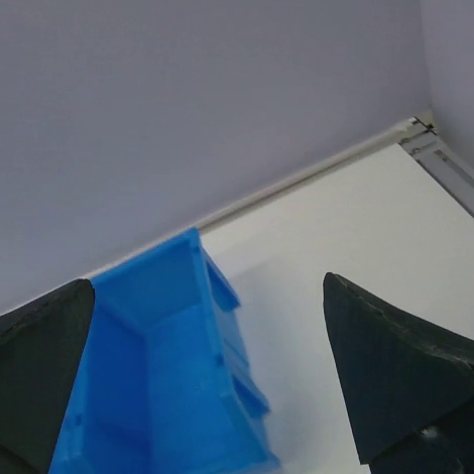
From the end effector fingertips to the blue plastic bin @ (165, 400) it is 0.338 meters.
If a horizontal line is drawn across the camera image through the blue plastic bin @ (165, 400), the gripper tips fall above it.
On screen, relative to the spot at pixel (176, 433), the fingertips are higher.
